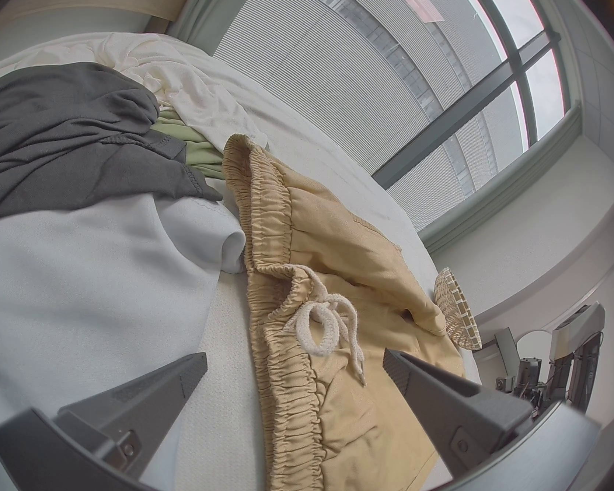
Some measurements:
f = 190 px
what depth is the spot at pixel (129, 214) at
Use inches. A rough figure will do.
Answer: 3 inches
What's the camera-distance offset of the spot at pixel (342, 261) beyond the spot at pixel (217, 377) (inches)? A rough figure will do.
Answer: 3 inches
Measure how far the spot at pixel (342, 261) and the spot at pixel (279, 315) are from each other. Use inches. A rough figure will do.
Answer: 3 inches
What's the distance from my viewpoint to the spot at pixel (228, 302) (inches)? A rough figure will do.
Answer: 4 inches
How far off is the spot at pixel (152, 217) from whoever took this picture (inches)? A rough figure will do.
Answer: 3 inches
